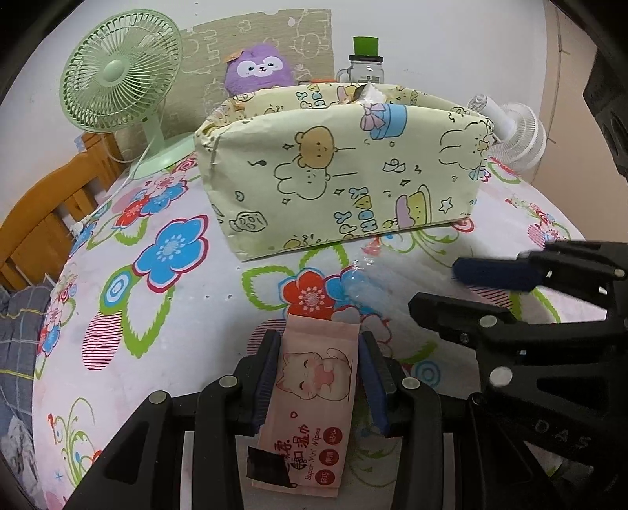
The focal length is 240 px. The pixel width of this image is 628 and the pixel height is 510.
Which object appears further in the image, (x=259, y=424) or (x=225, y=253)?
(x=225, y=253)

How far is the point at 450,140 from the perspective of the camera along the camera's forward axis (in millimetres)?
115

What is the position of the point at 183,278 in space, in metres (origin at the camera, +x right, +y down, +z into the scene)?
(-0.102, 0.003, 0.165)

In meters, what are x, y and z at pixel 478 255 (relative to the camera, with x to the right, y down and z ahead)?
(0.128, -0.015, 0.160)

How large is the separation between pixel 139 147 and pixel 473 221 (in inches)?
26.10

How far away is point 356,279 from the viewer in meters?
0.153

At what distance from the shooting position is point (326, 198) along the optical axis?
0.438 ft

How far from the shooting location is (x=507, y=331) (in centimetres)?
6.2

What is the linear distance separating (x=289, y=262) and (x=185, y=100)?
0.517m

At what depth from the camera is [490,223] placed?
18.4cm

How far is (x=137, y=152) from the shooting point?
1.340ft

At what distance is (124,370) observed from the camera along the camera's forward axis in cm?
11.6

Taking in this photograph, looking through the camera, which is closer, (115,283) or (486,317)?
(486,317)

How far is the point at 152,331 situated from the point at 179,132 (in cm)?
51.8

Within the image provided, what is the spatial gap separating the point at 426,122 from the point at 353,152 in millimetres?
47

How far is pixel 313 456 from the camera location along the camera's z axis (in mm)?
84

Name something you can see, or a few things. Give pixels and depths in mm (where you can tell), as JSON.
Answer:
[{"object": "green desk fan", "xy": [118, 75]}, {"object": "green lid", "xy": [366, 46]}, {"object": "small white fan", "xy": [514, 133]}, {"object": "purple plush", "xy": [259, 71], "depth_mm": 323}]

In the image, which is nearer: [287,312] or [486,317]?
[486,317]
